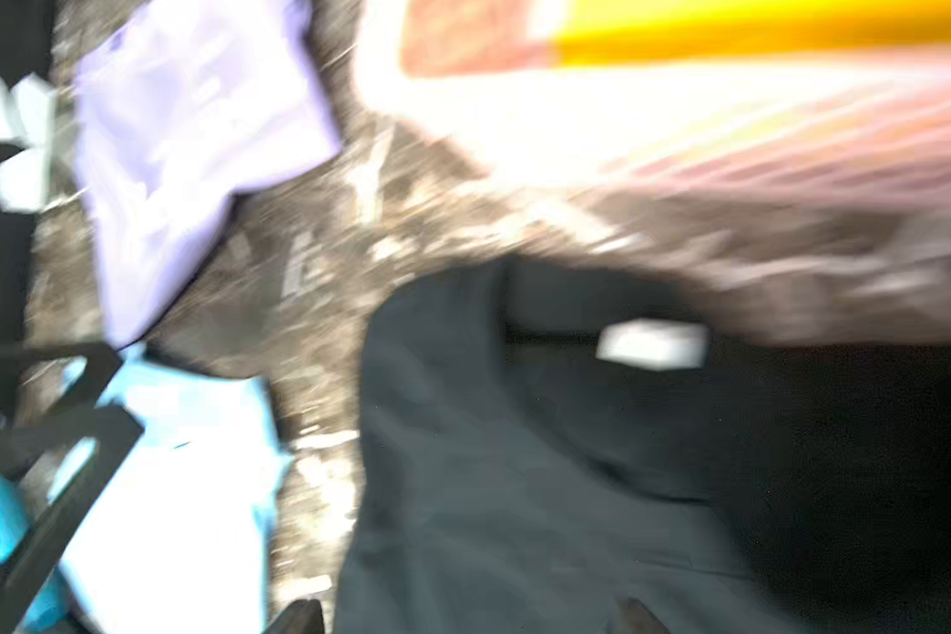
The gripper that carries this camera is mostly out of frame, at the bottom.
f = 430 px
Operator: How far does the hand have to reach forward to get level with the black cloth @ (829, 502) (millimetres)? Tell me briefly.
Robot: 47 millimetres or so.
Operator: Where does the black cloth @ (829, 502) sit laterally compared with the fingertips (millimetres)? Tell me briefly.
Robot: Roughly 122 millimetres to the right.
